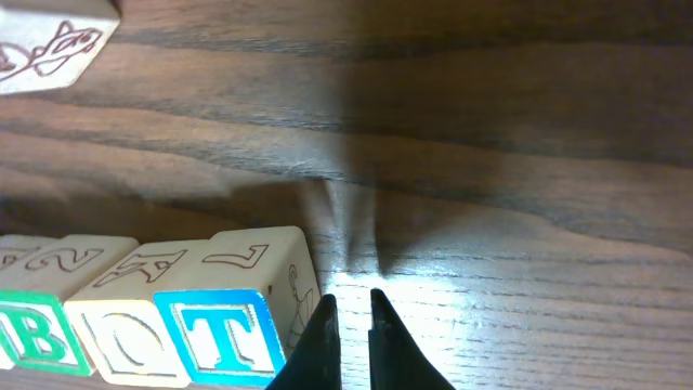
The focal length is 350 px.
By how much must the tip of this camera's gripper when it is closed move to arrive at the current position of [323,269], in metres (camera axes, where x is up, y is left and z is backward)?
(0.012, 0.006, -0.013)

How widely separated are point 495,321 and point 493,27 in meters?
0.079

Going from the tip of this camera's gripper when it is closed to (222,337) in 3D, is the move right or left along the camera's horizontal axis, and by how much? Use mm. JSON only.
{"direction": "left", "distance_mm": 28}

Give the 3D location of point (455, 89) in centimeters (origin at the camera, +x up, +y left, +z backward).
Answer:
(2.4, -2.6, -8.1)

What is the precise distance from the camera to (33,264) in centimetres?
10.5

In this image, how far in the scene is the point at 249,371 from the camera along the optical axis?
8.6 cm

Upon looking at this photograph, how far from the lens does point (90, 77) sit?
0.324 feet

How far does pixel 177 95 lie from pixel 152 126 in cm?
1.3

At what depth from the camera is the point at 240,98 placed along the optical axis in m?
0.092

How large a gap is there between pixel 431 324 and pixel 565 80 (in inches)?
2.97

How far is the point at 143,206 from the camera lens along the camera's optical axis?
0.370 ft

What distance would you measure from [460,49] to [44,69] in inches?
3.93

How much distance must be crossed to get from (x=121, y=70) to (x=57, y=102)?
26mm

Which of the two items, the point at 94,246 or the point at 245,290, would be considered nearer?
the point at 245,290

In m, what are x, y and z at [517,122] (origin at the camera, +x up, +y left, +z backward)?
(0.016, -0.041, -0.081)

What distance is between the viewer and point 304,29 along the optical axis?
83 millimetres

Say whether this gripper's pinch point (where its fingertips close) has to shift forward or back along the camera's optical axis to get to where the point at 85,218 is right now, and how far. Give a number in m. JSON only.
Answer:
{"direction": "forward", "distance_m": 0.025}

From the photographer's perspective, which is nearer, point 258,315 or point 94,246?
point 258,315

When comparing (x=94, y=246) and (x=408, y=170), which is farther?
(x=94, y=246)

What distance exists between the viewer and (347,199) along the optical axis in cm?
9.7

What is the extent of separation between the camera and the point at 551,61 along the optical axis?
0.075m

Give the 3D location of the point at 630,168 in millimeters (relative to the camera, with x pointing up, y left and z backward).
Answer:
(6, -66, -80)

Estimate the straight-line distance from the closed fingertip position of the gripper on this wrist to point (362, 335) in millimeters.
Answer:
24

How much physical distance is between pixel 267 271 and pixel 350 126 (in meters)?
0.041

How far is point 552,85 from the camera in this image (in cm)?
7.7
